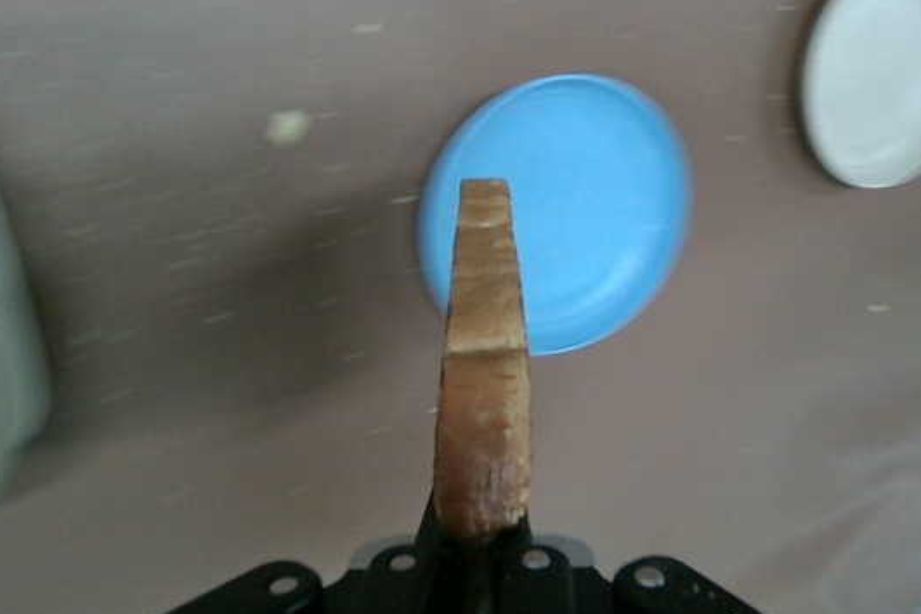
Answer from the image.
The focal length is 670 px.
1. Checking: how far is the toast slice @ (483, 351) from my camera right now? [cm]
13.4 centimetres.
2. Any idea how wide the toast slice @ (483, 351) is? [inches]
0.7 inches.
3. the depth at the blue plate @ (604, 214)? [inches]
19.7 inches.
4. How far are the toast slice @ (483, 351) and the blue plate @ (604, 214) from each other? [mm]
376 millimetres.
